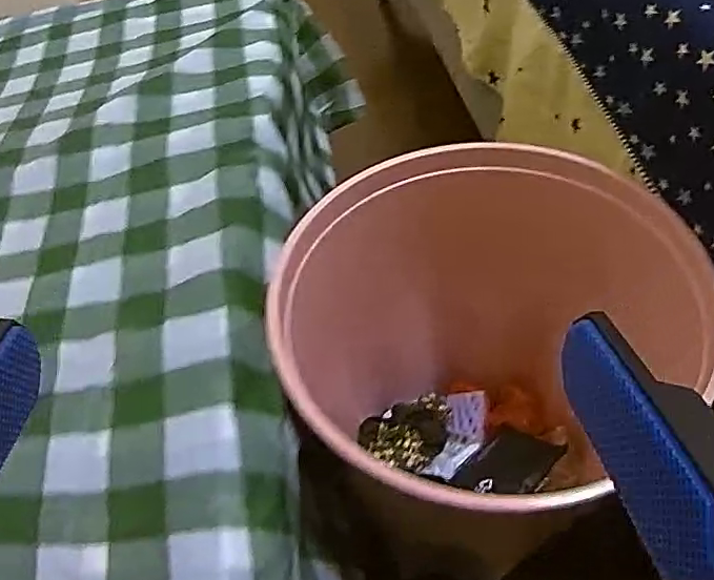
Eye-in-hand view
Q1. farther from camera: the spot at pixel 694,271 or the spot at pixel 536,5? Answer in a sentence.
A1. Of the spot at pixel 694,271 and the spot at pixel 536,5, the more distant from the viewpoint is the spot at pixel 536,5.

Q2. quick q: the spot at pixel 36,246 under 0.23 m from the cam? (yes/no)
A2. No

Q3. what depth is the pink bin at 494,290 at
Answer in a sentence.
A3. The estimated depth of the pink bin at 494,290 from the camera is 0.479 m.

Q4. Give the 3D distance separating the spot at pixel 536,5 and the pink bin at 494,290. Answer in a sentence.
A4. A string stretched from the spot at pixel 536,5 to the pink bin at 494,290 would measure 0.235 m.

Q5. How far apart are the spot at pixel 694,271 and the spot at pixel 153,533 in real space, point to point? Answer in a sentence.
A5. The segment joining the spot at pixel 694,271 and the spot at pixel 153,533 has a length of 0.310 m.

